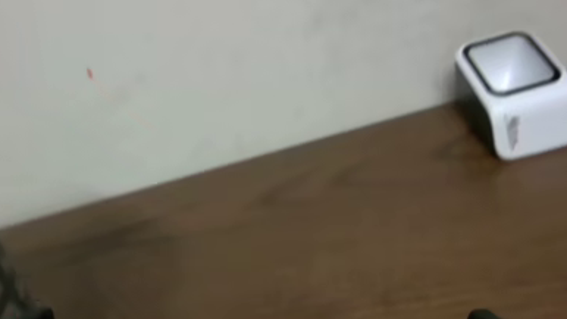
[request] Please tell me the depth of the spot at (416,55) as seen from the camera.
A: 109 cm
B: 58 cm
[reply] B: 58 cm
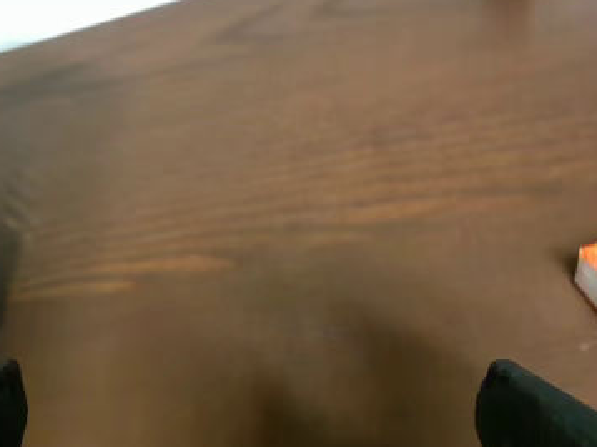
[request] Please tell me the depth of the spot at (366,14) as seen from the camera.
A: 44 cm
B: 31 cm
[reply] A: 44 cm
